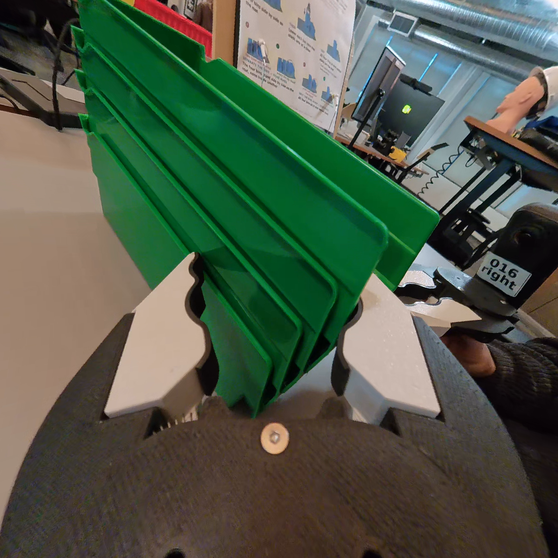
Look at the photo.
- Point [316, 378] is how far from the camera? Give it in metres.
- about 0.253 m
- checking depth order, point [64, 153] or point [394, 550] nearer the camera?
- point [394, 550]
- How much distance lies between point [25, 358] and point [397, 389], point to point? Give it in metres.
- about 0.228 m
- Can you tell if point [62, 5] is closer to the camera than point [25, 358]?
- no
